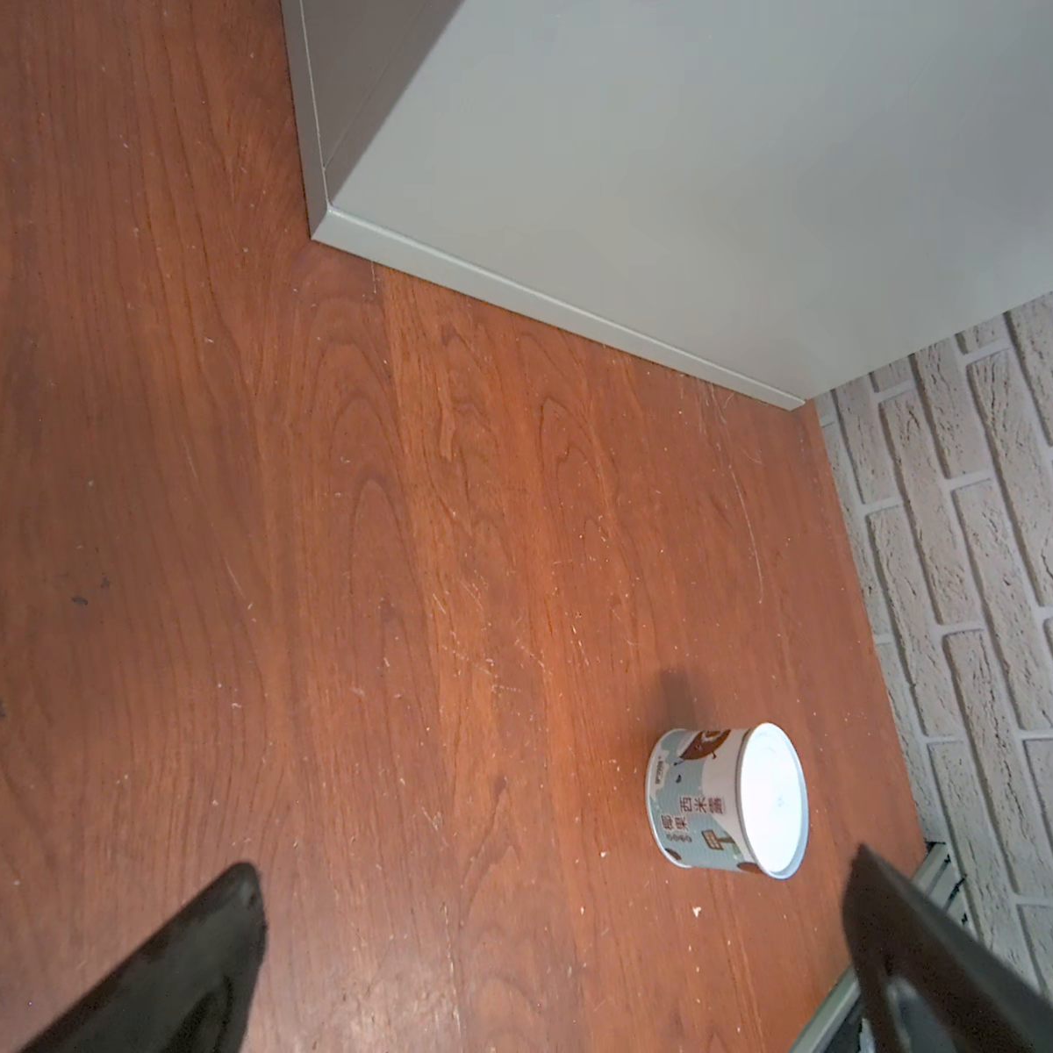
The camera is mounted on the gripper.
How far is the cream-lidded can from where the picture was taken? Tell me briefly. The cream-lidded can appears at a camera distance of 31.4 centimeters.
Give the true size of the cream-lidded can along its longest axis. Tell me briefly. Taking its longest dimension, the cream-lidded can measures about 9.5 centimeters.
